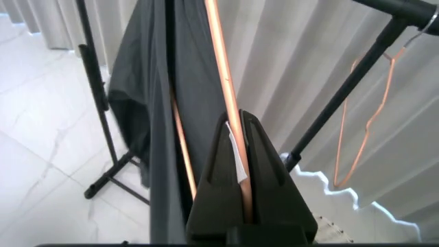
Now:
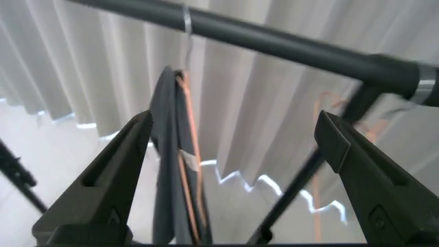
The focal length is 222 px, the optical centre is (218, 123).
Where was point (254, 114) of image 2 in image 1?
[290, 89]
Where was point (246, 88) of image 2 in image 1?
[288, 63]
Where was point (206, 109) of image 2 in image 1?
[247, 80]
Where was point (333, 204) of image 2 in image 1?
[348, 190]
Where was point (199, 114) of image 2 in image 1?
[240, 84]
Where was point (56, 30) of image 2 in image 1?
out of view
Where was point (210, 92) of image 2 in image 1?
[255, 64]
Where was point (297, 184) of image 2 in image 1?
[333, 103]
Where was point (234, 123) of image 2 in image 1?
[270, 95]
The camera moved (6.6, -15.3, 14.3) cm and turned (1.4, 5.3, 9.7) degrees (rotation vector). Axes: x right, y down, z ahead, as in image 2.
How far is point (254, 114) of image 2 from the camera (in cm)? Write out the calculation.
Same point in image 1: (290, 89)
Lens distortion: small
With the camera's turn undone = (290, 89) rotated by (-1.4, -5.3, -9.7) degrees = (262, 86)
Parallax in y = 86 − 114 = -28 px
Pixels from centre = 86 − 123 = -37 px
Depth = (focal length × move down − pixels from centre × move ahead) / parallax = (222 × (-15.3) − (-37) × 14.3) / (-28) = (-3396.6 − (-529.1)) / (-28) = -2867.5 / (-28) = 102.4 cm
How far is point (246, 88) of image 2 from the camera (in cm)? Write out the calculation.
Same point in image 1: (288, 63)
Lens distortion: small
With the camera's turn undone = (288, 63) rotated by (-1.4, -5.3, -9.7) degrees = (255, 61)
Parallax in y = 61 − 88 = -27 px
Pixels from centre = 61 − 123 = -62 px
Depth = (focal length × move down − pixels from centre × move ahead) / parallax = (222 × (-15.3) − (-62) × 14.3) / (-27) = (-3396.6 − (-886.6)) / (-27) = -2510 / (-27) = 93.0 cm
